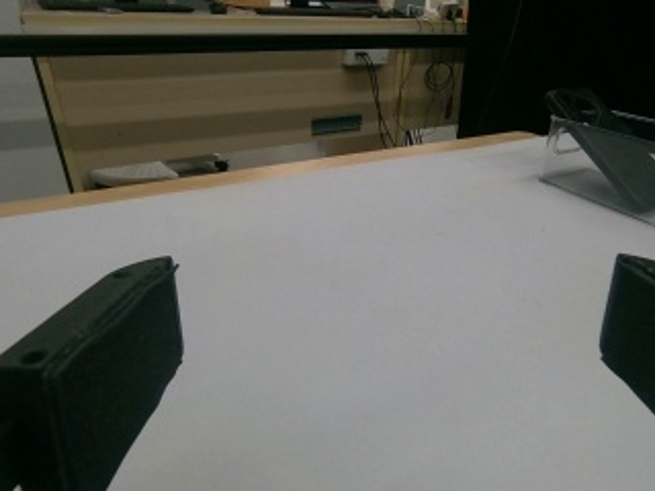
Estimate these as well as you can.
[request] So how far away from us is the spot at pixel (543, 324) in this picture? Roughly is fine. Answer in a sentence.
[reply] The spot at pixel (543, 324) has a depth from the camera of 27 cm.
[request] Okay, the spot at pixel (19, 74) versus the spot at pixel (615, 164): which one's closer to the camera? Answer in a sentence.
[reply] Between the spot at pixel (19, 74) and the spot at pixel (615, 164), the one that comes first in depth is the spot at pixel (615, 164).
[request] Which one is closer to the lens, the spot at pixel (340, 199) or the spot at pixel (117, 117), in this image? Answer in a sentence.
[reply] Between the spot at pixel (340, 199) and the spot at pixel (117, 117), the one more in the foreground is the spot at pixel (340, 199).
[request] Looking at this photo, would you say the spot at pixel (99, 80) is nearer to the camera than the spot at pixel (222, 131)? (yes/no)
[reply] yes
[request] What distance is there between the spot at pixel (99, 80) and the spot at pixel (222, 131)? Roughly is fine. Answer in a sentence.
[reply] The spot at pixel (99, 80) and the spot at pixel (222, 131) sit about 39 cm from each other.
